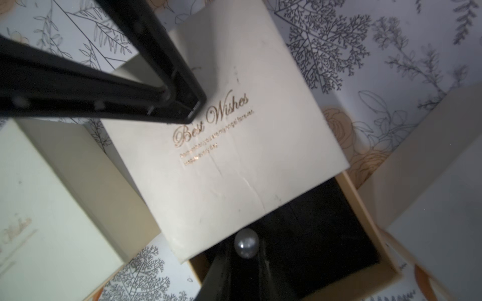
lateral offset of the box at (77, 224) from the gripper fingers (centimetres)? A rough figure will do.
Left: 8 centimetres
In the wrist camera's image, what's the vertical gap between the box at (77, 224) and the gripper's pointing direction (centimetres)? A rough figure will do.
Up: 2 centimetres
Camera-to-box at (77, 224) range (centimetres)? A rough figure will do.
9 centimetres
